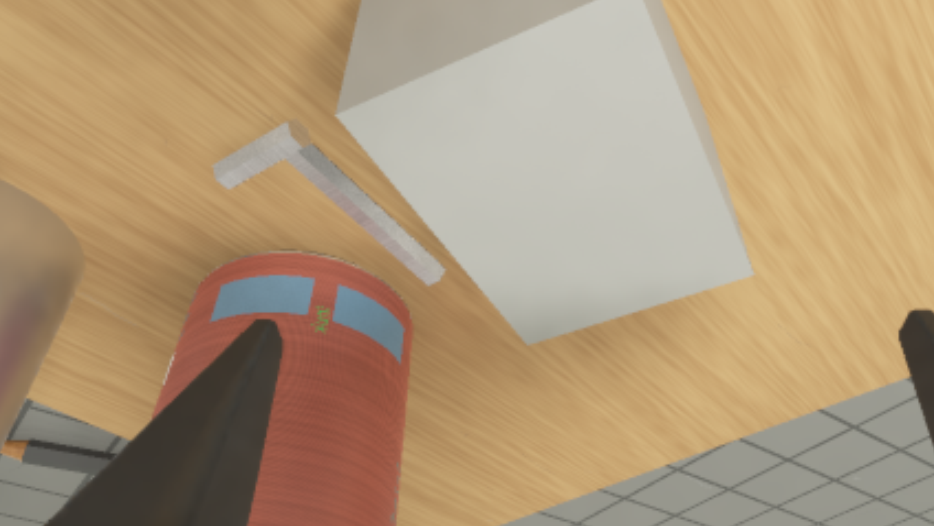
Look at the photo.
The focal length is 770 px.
The forward offset of the hex key from the gripper's fingertips along the approach axis is 3.3 inches.
Seen from the camera, the block lies at a depth of 5.4 inches.
Along the tool axis, point (393, 342) sits beyond the tool tip by 2.7 inches.
For alignment with the hex key, the direction of travel is left.
Point (485, 392) lies roughly 7.4 inches from the fingertips.
The remaining forward travel before the fingers are even with point (666, 395) is 3.9 inches.
